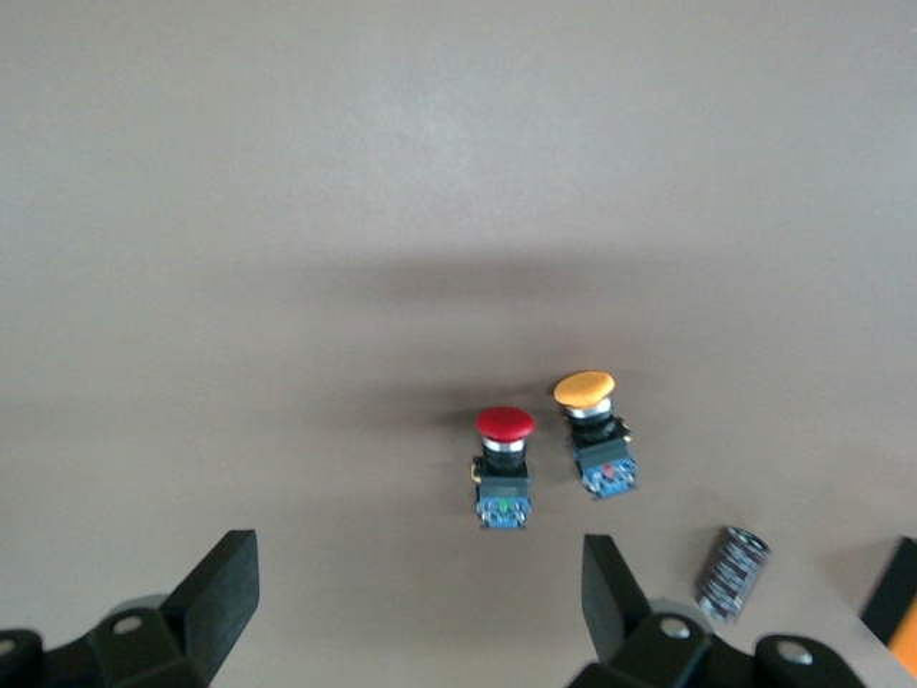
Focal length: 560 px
If the camera's axes are x right, y down, z forward, what are the coordinates of the small dark cylinder relative to the camera, in m?
Answer: (0.190, 0.157, 0.387)
